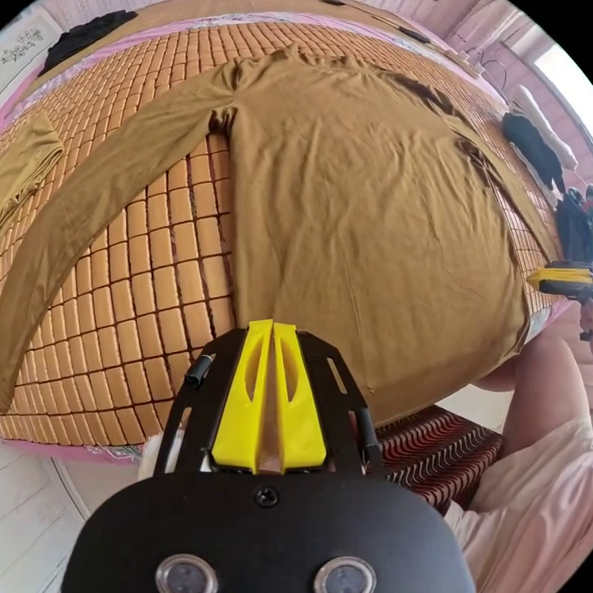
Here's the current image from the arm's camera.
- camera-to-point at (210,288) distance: 0.194 m
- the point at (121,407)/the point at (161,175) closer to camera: the point at (121,407)
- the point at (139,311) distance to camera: 0.177 m
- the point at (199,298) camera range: 0.191 m
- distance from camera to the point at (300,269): 0.210 m
